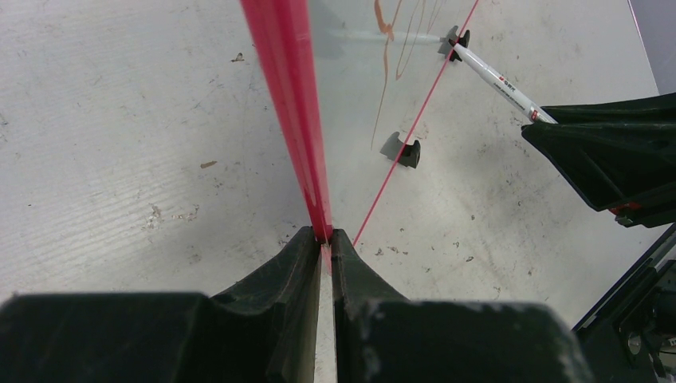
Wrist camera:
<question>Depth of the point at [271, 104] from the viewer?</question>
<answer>11.4 inches</answer>
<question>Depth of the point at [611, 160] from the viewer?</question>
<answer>9.1 inches</answer>
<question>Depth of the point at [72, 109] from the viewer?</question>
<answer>9.1 inches</answer>
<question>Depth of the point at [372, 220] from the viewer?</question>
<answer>12.6 inches</answer>
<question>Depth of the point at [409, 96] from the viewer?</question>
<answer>13.8 inches</answer>
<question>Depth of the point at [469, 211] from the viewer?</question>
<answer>14.7 inches</answer>
